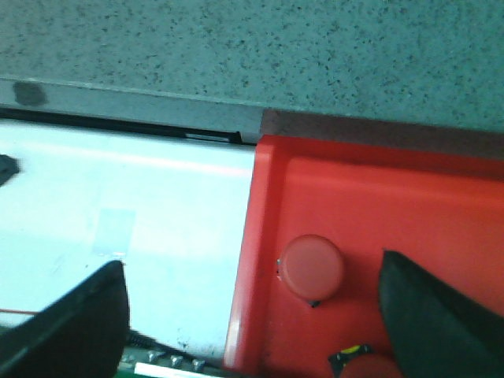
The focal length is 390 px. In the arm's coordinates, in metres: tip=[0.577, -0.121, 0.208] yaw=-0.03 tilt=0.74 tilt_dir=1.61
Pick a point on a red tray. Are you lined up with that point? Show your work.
Red tray: pixel (429, 206)
Going straight down, the gripper lands at: (276, 316)
Error right in the image: about 0.123 m
Error up in the image: about 0.080 m
Image right, in the arm's axes = (cos(yaw), sin(yaw)) = (cos(-0.03), sin(-0.03)) = (1.000, -0.030)
Image up, in the arm's axes = (-sin(yaw), cos(yaw)) = (0.030, 1.000)
Move = error right * image right + error up * image up = 0.123 * (1.000, -0.030) + 0.080 * (0.030, 1.000) = (0.125, 0.076) m
Goal = tip + move = (0.577, -0.121) + (0.125, 0.076) = (0.702, -0.045) m
Distance to move = sqrt(0.125^2 + 0.076^2) = 0.146 m
Lined up (within 0.02 m)? 0.146 >= 0.02, so no
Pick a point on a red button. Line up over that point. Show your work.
Red button: pixel (310, 269)
Going straight down, the gripper lands at: (276, 316)
Error right in the image: about 0.022 m
Error up in the image: about 0.023 m
Image right, in the arm's axes = (cos(yaw), sin(yaw)) = (cos(-0.03), sin(-0.03)) = (1.000, -0.030)
Image up, in the arm's axes = (-sin(yaw), cos(yaw)) = (0.030, 1.000)
Move = error right * image right + error up * image up = 0.022 * (1.000, -0.030) + 0.023 * (0.030, 1.000) = (0.023, 0.022) m
Goal = tip + move = (0.577, -0.121) + (0.023, 0.022) = (0.600, -0.099) m
Distance to move = sqrt(0.023^2 + 0.022^2) = 0.032 m
Lined up before moving (within 0.02 m)? 0.032 >= 0.02, so no
